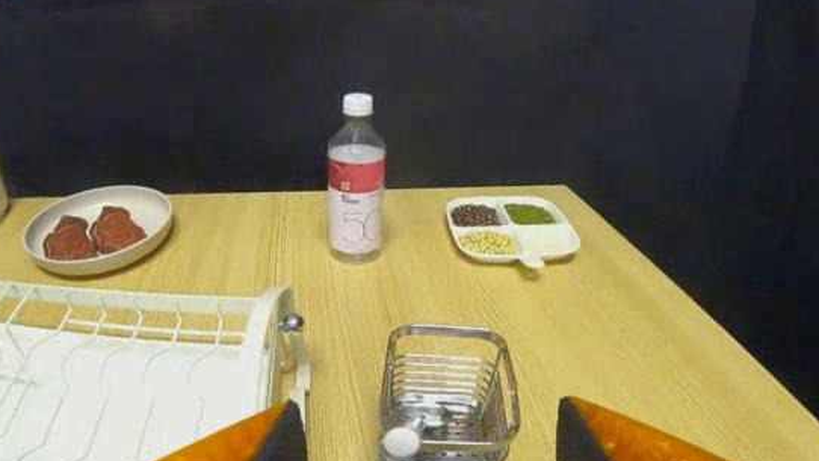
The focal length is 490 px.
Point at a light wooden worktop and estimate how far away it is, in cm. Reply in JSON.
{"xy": [593, 357], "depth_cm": 38.8}
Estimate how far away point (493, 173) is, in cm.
80.2
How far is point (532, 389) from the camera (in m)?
0.35
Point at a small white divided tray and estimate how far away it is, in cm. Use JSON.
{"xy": [514, 230], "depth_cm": 56.6}
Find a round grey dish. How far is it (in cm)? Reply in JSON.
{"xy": [98, 230], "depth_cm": 49.2}
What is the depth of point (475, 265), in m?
0.53
